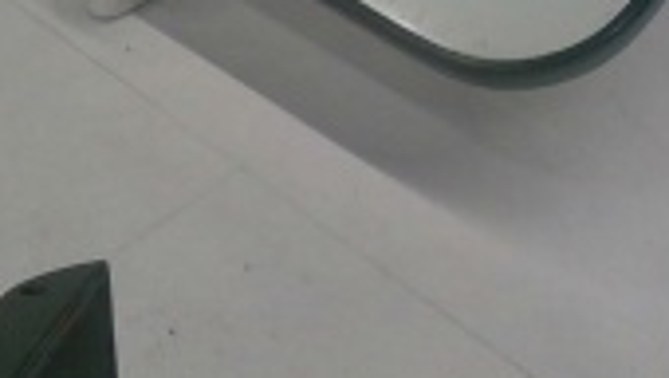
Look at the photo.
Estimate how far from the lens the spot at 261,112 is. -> 20.0 centimetres
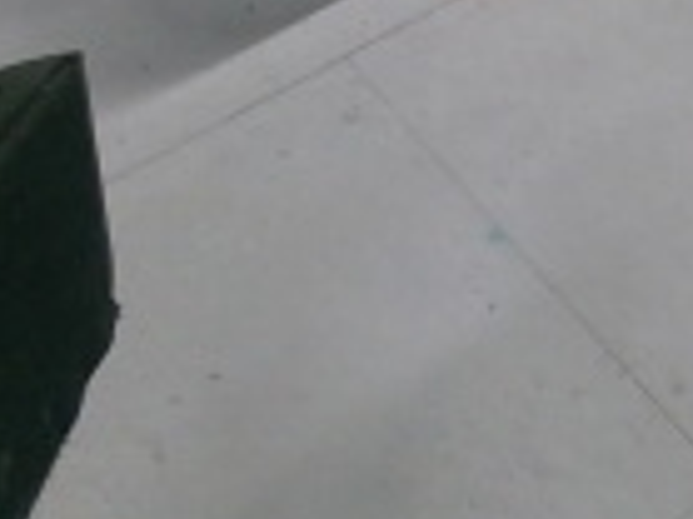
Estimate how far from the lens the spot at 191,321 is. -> 16.0 centimetres
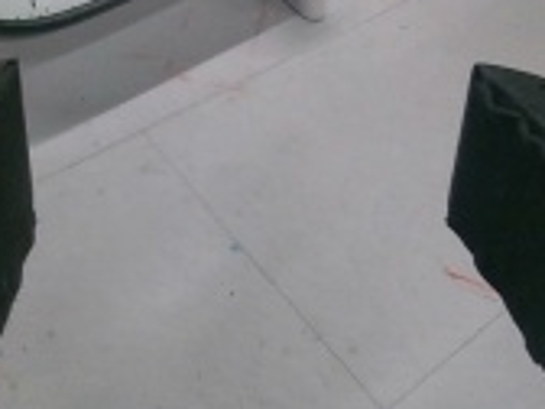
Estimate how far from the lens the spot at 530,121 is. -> 9.5 centimetres
